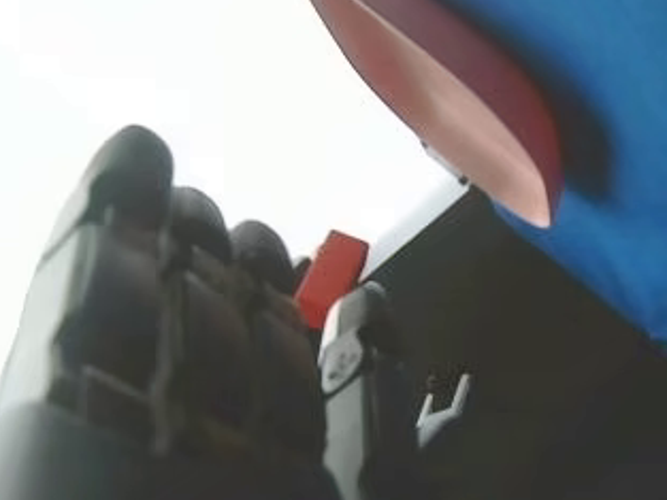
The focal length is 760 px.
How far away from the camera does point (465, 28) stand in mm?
242

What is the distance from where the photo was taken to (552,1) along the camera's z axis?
19.0cm

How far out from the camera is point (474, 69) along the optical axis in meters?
0.231

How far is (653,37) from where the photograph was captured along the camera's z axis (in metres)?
0.165

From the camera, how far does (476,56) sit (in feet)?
0.767

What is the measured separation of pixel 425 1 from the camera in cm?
24.6

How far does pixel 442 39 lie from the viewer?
0.237 meters

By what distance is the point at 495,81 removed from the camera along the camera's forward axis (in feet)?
0.759
